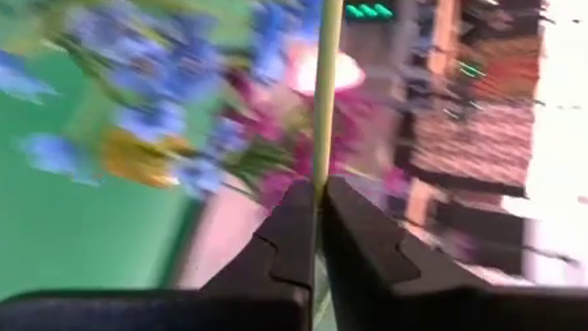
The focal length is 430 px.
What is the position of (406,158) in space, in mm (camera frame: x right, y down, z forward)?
(914, -60, 3542)

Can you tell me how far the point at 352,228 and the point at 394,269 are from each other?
15 millimetres

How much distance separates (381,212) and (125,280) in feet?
1.709

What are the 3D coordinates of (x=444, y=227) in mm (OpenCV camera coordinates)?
(1178, 479, 3455)

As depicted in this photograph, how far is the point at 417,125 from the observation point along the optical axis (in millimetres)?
3532

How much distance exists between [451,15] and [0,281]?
373.8cm

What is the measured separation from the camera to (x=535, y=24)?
11.321ft

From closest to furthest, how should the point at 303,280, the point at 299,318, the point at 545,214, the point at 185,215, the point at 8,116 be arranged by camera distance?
the point at 299,318
the point at 303,280
the point at 8,116
the point at 185,215
the point at 545,214

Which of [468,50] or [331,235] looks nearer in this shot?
[331,235]

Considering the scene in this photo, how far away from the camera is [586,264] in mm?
3278

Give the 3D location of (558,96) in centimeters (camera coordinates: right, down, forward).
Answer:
(206.7, -54.2, 340.4)

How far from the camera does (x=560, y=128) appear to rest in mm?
3377

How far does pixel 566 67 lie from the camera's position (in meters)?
3.417

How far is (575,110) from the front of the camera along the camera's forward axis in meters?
3.375

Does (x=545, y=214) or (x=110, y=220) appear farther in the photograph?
(x=545, y=214)

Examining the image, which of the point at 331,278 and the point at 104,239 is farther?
the point at 104,239

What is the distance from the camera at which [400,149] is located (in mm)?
3557

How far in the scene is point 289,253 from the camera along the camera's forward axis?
69 mm

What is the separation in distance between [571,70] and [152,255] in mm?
3800

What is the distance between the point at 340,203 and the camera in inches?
3.56

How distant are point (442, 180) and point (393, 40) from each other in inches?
48.10

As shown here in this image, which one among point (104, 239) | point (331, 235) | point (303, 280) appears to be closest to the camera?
point (303, 280)

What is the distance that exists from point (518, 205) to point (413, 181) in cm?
78.6
